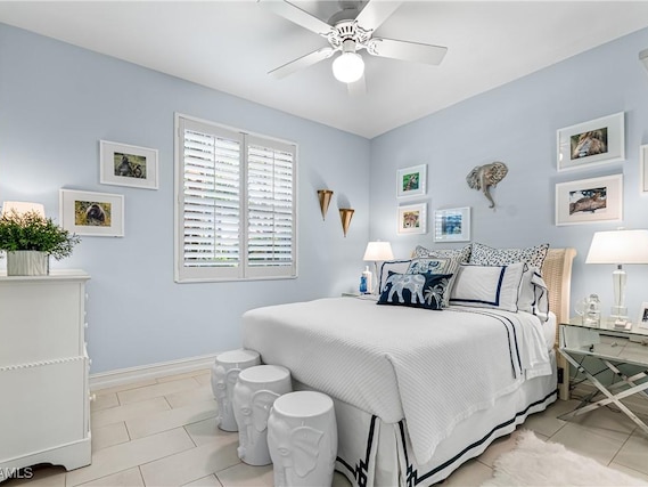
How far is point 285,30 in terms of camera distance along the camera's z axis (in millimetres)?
2582

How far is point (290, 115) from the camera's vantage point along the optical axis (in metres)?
4.15

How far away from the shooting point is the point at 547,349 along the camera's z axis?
2494 mm

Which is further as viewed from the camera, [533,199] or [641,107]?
[533,199]

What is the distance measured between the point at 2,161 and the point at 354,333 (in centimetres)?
282

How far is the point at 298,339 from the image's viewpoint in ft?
6.69

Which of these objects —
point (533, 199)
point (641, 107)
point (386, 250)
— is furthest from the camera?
point (386, 250)

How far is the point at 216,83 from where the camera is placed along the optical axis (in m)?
3.43

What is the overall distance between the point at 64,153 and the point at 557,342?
13.8 feet

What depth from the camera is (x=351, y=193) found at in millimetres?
4753

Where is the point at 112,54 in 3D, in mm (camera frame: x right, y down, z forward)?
(-1819, -1621, 2935)

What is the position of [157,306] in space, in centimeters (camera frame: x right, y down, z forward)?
(-155, 58, 319)

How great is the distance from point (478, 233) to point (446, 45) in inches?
71.1

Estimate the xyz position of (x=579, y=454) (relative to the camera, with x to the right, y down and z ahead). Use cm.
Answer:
(144, 119, 198)

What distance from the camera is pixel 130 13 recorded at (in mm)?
2422

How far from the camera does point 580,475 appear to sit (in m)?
1.76

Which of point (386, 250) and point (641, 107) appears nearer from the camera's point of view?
point (641, 107)

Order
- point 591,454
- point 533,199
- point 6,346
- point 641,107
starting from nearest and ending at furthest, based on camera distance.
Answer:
point 6,346
point 591,454
point 641,107
point 533,199

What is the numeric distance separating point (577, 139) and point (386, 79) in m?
1.72

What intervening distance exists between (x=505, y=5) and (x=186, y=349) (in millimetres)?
3810

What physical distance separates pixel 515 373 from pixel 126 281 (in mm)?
3086

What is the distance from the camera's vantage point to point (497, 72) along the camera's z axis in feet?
10.5

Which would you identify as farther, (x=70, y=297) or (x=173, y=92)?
(x=173, y=92)
